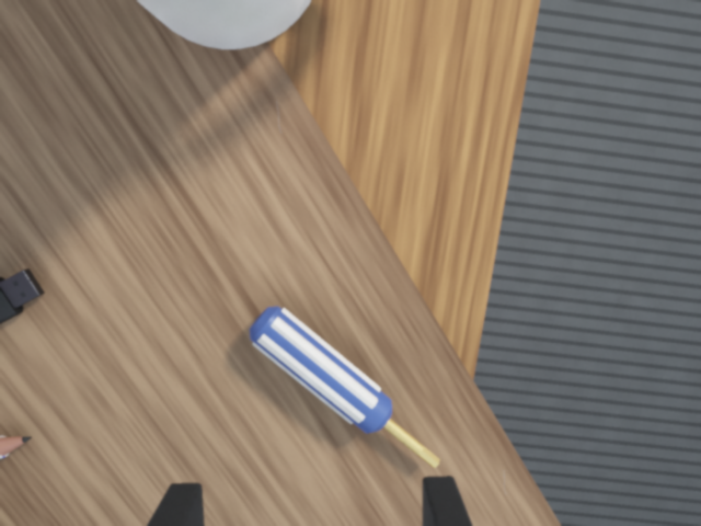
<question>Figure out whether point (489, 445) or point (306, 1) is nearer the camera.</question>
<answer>point (306, 1)</answer>
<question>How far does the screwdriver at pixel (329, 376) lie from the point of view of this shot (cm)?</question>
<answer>20.9</answer>
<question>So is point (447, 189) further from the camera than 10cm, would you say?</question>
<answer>Yep.</answer>
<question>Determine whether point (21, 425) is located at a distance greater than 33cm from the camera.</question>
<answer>Nope.</answer>
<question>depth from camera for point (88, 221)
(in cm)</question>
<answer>21.4</answer>
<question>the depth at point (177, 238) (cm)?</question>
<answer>21.6</answer>
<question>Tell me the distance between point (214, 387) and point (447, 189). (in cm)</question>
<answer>13.2</answer>
